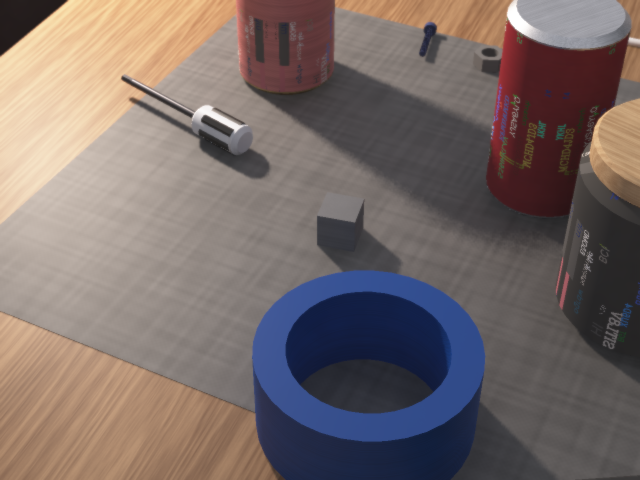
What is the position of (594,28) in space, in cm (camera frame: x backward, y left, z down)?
(-56.8, -14.4, -11.1)

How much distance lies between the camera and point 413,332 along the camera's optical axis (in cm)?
53.1

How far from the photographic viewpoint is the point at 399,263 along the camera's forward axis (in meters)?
0.611

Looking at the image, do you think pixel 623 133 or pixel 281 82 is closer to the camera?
pixel 623 133

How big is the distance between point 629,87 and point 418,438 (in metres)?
0.385

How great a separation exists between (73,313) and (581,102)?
295mm

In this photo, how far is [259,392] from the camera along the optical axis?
0.486 meters

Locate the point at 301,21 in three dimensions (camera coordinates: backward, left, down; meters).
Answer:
(-0.700, 0.012, -0.141)

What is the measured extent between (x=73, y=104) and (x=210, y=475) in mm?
326

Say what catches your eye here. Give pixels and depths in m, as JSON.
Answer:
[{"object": "screwdriver", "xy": [207, 122], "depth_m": 0.682}]

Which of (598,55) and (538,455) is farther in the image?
(598,55)

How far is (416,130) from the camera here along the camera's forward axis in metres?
0.708

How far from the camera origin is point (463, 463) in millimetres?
505

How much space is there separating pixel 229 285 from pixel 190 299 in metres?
0.023

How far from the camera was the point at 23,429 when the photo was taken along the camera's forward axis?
52.1cm

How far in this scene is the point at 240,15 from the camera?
715 mm

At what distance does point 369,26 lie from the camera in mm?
809

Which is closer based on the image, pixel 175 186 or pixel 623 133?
pixel 623 133
